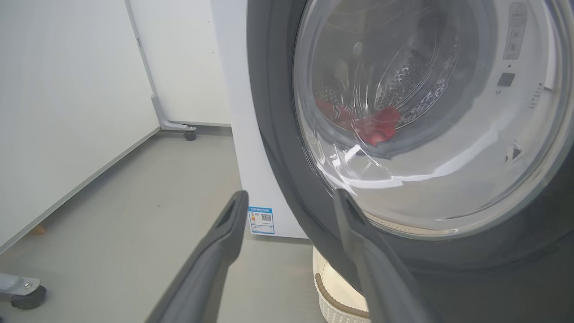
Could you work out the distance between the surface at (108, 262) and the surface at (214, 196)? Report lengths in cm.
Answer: Close to 33.6 cm.
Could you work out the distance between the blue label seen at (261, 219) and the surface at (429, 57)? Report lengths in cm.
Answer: Close to 49.8 cm.
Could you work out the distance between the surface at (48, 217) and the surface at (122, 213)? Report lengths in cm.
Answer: Close to 26.3 cm.
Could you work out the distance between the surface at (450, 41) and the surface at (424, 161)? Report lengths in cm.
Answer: Close to 21.8 cm.
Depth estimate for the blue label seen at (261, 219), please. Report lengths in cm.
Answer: It's 56.4 cm away.
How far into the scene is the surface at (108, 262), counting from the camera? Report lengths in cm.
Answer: It's 56.6 cm away.
